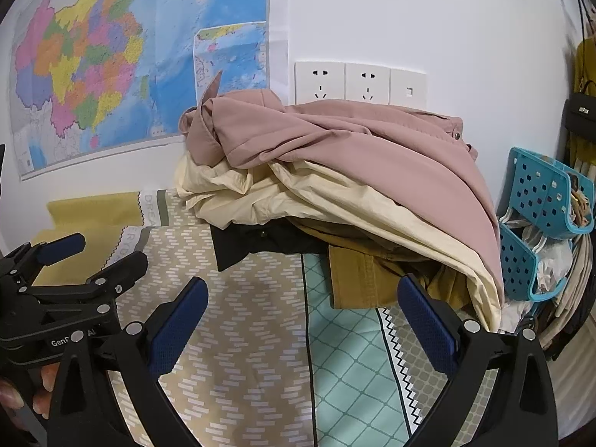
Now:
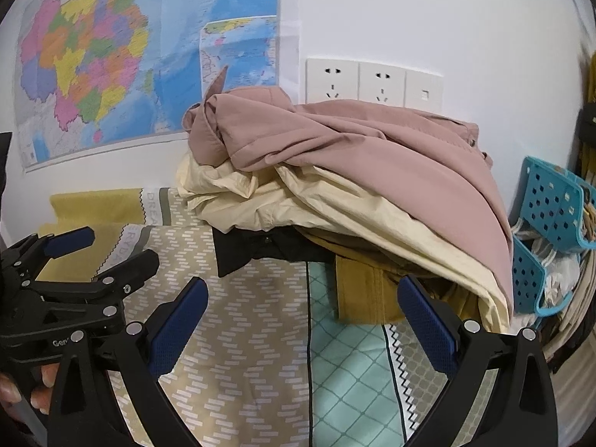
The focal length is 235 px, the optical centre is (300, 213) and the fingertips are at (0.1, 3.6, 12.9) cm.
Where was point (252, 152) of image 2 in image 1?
[247, 150]
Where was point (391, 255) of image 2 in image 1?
[380, 240]
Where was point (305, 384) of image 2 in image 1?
[306, 367]
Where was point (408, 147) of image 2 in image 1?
[393, 141]
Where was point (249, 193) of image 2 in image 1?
[245, 190]
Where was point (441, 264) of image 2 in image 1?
[426, 246]
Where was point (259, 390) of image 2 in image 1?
[262, 374]
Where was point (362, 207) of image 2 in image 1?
[351, 196]
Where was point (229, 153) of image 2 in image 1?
[225, 152]
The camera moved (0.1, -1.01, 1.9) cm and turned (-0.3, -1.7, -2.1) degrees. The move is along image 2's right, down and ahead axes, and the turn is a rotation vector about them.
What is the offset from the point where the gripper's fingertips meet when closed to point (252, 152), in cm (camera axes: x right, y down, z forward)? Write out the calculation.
Same point in image 1: (247, 150)
Lens distortion: small
Corrected for the turn = (247, 150) rotated by (0.3, 1.7, 2.1) degrees = (257, 147)
Shift in x = 257 − 252 = 5 px, too small to triangulate
Estimated depth ≈ 24.2 cm
Right of the camera ≈ -5.1 cm
Down from the camera ≈ -6.6 cm
From the fingertips = (right, down, depth) − fingertips = (-5.1, -6.6, 24.2) − (0.1, 3.6, 12.9) = (-5.2, -10.2, 11.3) cm
Between the fingers? no
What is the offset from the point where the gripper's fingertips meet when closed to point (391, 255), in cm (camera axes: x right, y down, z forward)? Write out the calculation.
Same point in image 1: (380, 240)
Lens distortion: too large to triangulate
Estimated depth ≈ 21.9 cm
Right of the camera ≈ 9.1 cm
Down from the camera ≈ 4.1 cm
From the fingertips = (right, down, depth) − fingertips = (9.1, 4.1, 21.9) − (0.1, 3.6, 12.9) = (9.0, 0.5, 9.0) cm
Between the fingers? no
